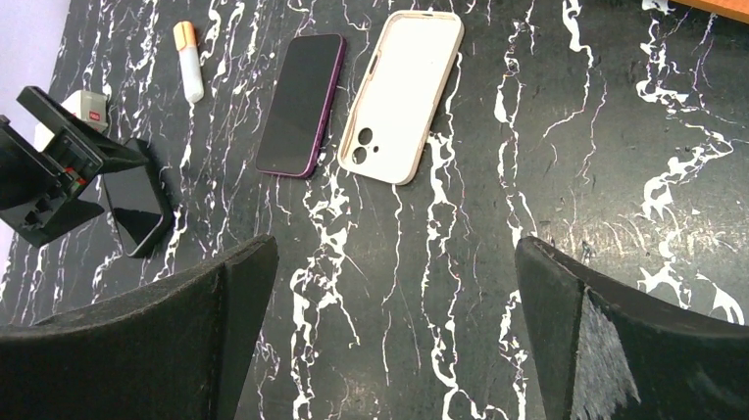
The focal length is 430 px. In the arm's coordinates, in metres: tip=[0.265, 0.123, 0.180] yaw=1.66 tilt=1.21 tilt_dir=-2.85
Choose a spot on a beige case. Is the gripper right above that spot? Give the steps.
Beige case: at (414, 56)
Going straight down, the gripper lands at: (517, 279)
Error right in the image ≈ -0.071 m
Error up in the image ≈ 0.192 m
Image right, in the arm's axes = (cos(yaw), sin(yaw)) = (cos(1.66), sin(1.66)) = (-0.089, 0.996)
Image up, in the arm's axes = (-sin(yaw), cos(yaw)) = (-0.996, -0.089)
Move = error right * image right + error up * image up = -0.071 * (-0.089, 0.996) + 0.192 * (-0.996, -0.089) = (-0.185, -0.088) m
Goal = tip + move = (0.265, 0.123) + (-0.185, -0.088) = (0.080, 0.035) m
Length of the move = sqrt((-0.185)^2 + (-0.088)^2) = 0.205 m
Lined up (within 0.02 m)? 0.205 >= 0.02, so no
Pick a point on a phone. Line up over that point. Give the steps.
Phone: at (307, 82)
Going straight down, the gripper lands at: (517, 279)
Error right in the image ≈ -0.186 m
Error up in the image ≈ 0.197 m
Image right, in the arm's axes = (cos(yaw), sin(yaw)) = (cos(1.66), sin(1.66)) = (-0.089, 0.996)
Image up, in the arm's axes = (-sin(yaw), cos(yaw)) = (-0.996, -0.089)
Move = error right * image right + error up * image up = -0.186 * (-0.089, 0.996) + 0.197 * (-0.996, -0.089) = (-0.180, -0.203) m
Goal = tip + move = (0.265, 0.123) + (-0.180, -0.203) = (0.085, -0.080) m
Length of the move = sqrt((-0.180)^2 + (-0.203)^2) = 0.271 m
Lined up to begin with (within 0.02 m)? 0.271 >= 0.02, so no
